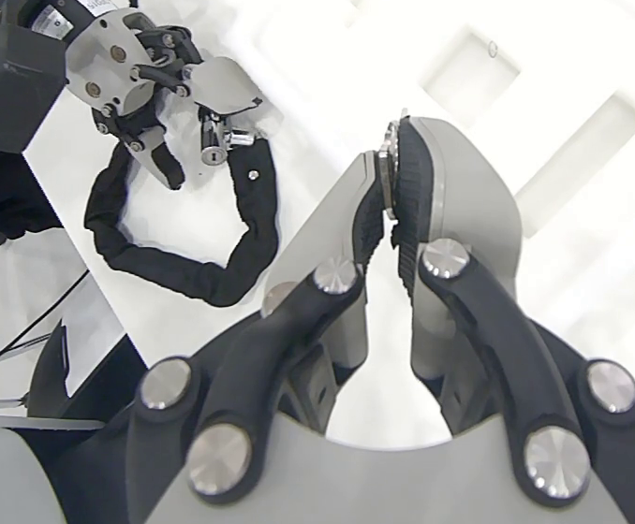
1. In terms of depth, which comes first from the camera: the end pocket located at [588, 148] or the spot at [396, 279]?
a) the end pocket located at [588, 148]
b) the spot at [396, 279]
a
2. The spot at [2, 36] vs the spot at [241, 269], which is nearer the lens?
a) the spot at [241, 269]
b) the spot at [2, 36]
b
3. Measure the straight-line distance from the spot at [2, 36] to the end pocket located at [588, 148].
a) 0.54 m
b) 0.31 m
b
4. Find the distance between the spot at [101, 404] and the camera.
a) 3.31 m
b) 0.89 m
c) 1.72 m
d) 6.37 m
b
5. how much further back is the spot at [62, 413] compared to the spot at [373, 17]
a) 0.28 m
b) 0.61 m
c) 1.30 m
b
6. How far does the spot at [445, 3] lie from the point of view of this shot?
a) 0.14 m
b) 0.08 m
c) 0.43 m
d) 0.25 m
d
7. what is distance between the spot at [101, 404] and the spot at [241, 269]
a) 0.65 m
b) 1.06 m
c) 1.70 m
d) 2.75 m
a
